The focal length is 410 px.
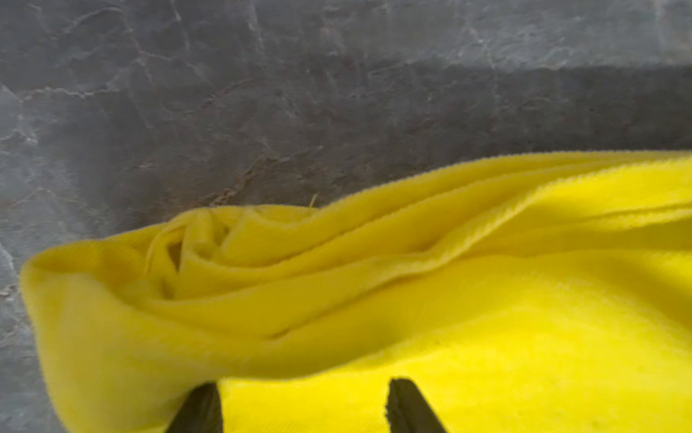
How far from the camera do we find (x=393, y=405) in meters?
0.10

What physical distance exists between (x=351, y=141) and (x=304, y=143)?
15 mm

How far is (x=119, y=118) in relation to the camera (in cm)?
11.7

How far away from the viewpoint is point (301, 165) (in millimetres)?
129

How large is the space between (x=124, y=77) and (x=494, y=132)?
0.11 metres

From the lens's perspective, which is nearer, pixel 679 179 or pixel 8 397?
pixel 679 179

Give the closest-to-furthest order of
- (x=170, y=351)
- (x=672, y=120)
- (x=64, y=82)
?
(x=170, y=351) < (x=64, y=82) < (x=672, y=120)

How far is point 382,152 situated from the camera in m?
0.13

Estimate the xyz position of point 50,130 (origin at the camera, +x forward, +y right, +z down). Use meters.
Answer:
(0.116, -0.092, -0.025)

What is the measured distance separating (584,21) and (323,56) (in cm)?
7.4

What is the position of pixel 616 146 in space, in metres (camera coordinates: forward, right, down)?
(0.137, 0.082, -0.021)

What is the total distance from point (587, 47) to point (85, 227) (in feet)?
0.54

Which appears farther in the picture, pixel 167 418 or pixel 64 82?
pixel 64 82

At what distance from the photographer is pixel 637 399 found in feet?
0.49

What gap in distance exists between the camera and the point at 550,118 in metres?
0.13

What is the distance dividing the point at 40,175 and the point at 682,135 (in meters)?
0.20

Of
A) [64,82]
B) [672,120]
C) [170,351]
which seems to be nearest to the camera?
[170,351]

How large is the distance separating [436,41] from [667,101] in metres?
0.07

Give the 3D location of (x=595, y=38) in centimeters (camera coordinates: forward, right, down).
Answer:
(12.4, 7.1, -4.8)

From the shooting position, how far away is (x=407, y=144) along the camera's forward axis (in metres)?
0.13

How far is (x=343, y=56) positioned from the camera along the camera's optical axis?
0.12 m

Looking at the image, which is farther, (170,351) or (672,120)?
(672,120)

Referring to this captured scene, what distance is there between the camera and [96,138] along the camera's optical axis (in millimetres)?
119
